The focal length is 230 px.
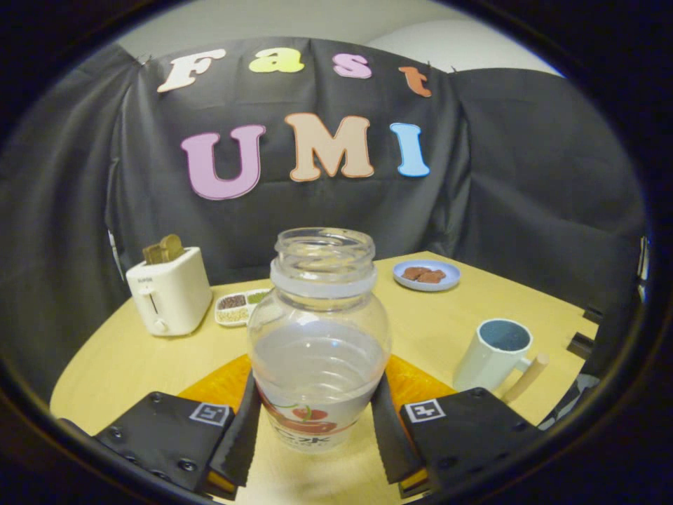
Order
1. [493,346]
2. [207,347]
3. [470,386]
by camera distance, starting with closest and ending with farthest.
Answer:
[470,386]
[493,346]
[207,347]

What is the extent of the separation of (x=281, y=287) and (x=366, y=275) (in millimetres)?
32

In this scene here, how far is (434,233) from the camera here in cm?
97.4

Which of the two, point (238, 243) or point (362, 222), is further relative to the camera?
point (362, 222)

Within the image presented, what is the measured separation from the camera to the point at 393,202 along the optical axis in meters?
0.873

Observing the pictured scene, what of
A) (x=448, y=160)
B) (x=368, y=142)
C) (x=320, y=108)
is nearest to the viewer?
(x=320, y=108)

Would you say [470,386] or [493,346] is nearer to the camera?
[470,386]

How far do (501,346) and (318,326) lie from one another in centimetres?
28.6

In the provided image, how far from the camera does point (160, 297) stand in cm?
30.8

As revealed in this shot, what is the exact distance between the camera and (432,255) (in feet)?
2.657

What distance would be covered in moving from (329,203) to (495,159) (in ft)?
3.045

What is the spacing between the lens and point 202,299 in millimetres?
427

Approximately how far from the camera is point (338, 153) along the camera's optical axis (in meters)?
0.740

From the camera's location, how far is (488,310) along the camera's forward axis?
1.345 feet

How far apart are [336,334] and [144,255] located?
47.4cm

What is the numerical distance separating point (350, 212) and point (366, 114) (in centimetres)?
47.3

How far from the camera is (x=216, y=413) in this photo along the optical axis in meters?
0.055

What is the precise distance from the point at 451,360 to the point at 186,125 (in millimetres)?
1025

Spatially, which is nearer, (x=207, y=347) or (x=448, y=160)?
(x=207, y=347)

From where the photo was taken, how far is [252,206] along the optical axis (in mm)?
701

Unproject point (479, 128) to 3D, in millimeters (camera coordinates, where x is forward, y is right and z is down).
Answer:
(884, 801, -787)

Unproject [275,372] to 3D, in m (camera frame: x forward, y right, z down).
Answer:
(0.078, -0.024, 0.055)

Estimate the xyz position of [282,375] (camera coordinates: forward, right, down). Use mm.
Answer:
(77, -21, 56)
